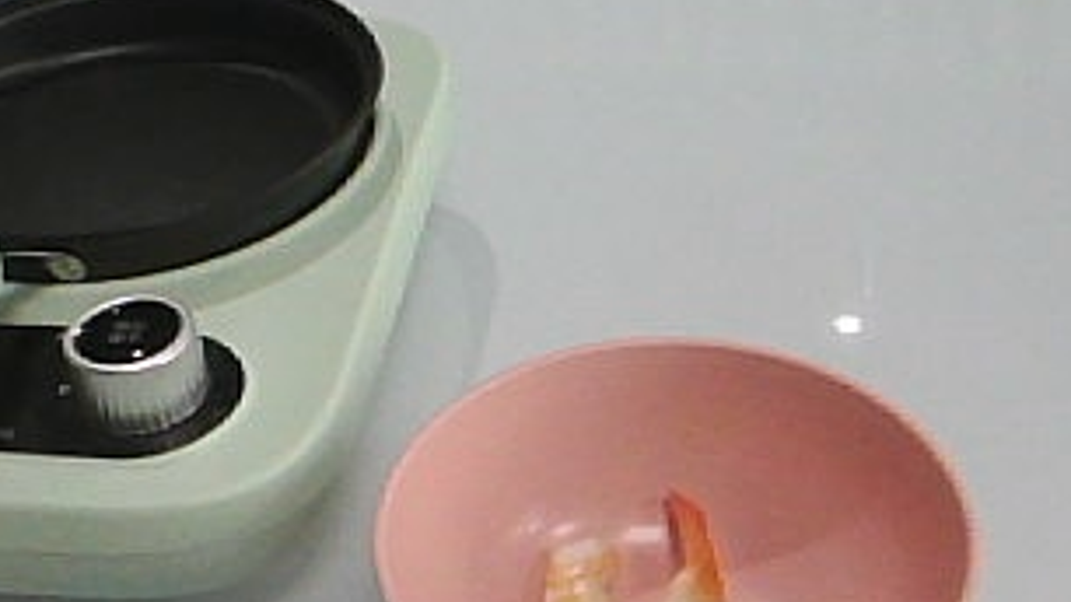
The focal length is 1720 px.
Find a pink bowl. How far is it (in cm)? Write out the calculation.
Location: (834, 509)
Opposite edges: (383, 502), (966, 578)
Apparent span = sqrt((966 - 383)**2 + (578 - 502)**2) = 588 px
Actual span ~ 12.8 cm
Depth = focal length * actual span / apparent span = 1720 * 12.8 / 588 = 37.4 cm
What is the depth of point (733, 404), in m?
0.426
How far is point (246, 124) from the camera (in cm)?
54.1
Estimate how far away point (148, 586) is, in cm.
41.3
